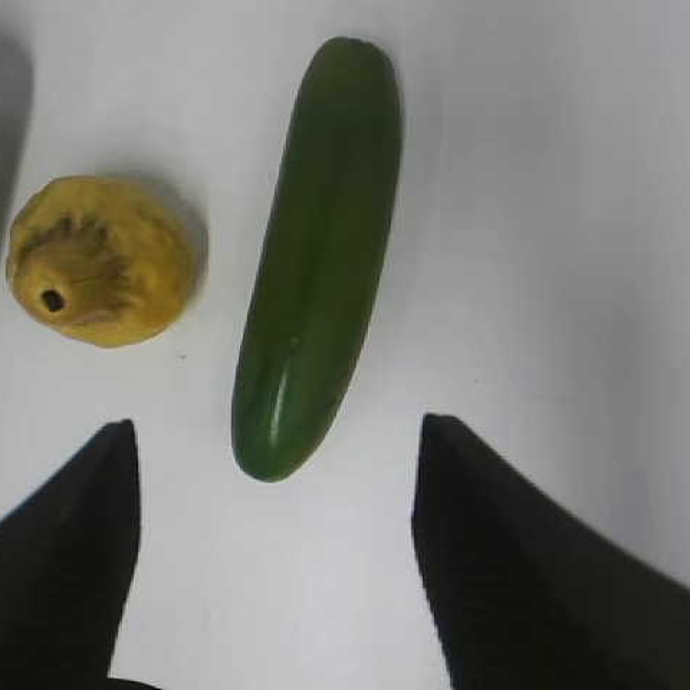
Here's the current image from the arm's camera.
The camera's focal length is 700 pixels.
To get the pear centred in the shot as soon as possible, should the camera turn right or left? Left.
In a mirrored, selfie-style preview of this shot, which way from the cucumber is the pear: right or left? Right.
